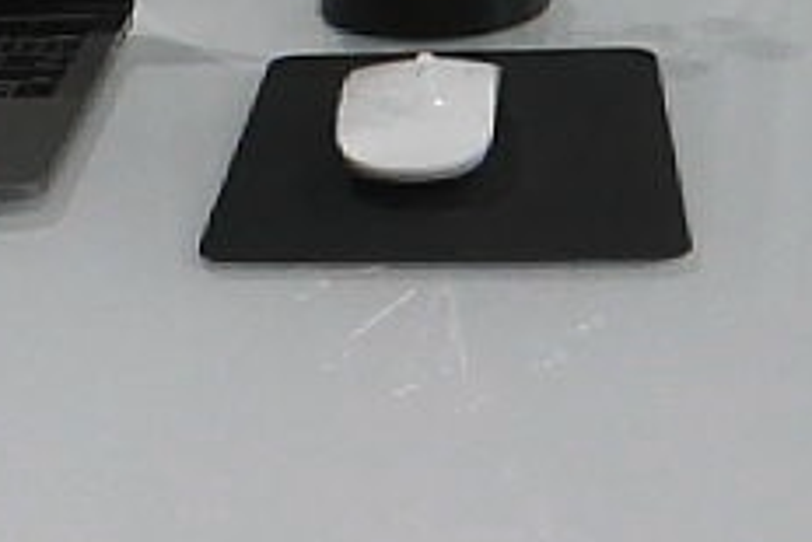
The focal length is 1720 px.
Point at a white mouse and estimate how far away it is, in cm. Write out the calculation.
Position in the image: (414, 120)
Edge pixels: (337, 117), (491, 117)
Size in the image = 491 - 337 = 154 px
Actual size ≈ 5.6 cm
Depth = focal length · actual size / size in the image = 1720 · 5.6 / 154 = 62.5 cm
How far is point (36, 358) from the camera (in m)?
0.528
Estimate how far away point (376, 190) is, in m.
0.618
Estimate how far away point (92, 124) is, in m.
0.699
